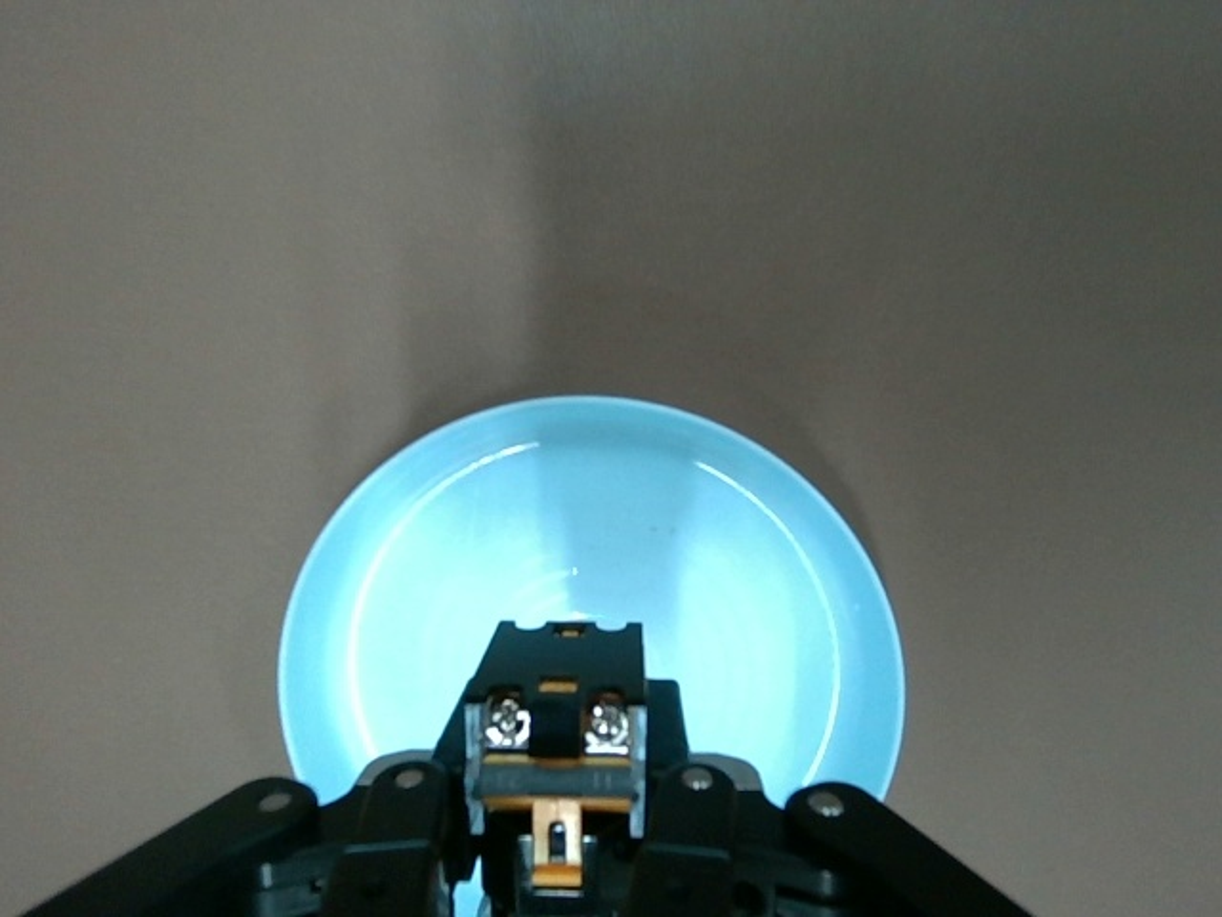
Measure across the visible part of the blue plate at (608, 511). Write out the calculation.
Actual size ≈ 17.4 cm
Edge pixels: (291, 599), (886, 599)
Size in pixels = 886 − 291 = 595 px
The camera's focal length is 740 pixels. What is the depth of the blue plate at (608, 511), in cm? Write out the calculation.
Depth = focal length × actual size ÷ size in pixels = 740 × 17.4 ÷ 595 = 21.6 cm
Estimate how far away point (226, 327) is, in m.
0.22
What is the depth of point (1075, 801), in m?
0.23
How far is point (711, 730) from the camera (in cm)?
22.8
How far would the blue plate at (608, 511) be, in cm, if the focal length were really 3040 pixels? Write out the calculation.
Depth = focal length × actual size ÷ size in pixels = 3040 × 17.4 ÷ 595 = 88.9 cm
